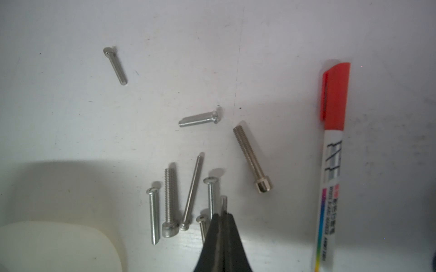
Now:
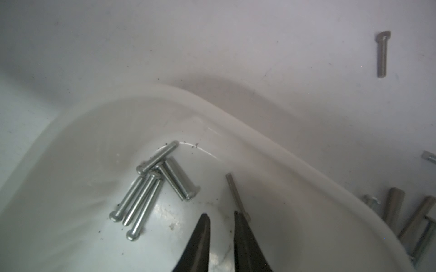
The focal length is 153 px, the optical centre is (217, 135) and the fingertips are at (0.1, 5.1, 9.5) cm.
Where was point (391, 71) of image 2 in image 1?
[131, 70]
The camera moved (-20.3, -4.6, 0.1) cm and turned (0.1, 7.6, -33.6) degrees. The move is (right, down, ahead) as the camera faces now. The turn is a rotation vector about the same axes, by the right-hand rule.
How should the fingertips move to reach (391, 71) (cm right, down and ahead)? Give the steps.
Match in image 1: (131, 70)
Lens distortion: small
Corrected for the turn = (131, 70) rotated by (-0.1, -7.6, 33.6) degrees = (159, 21)
Parallax in x = 159 − 391 = -232 px
Pixels from centre = 159 − 217 = -58 px
Depth = (focal length × move right − pixels from centre × move ahead) ÷ parallax = (153 × (-20.3) − (-58) × 0.1) ÷ (-232) = (-3105.9 − (-5.8)) ÷ (-232) = -3100.1 ÷ (-232) = 13.4 cm
Right of the camera ≈ 15.3 cm
Down from the camera ≈ -5.3 cm
From the fingertips = (right, down, depth) − fingertips = (15.3, -5.3, 13.4) − (0.1, 5.1, 9.5) = (15.2, -10.4, 3.9) cm
If I closed now, would that point be between the fingertips? no
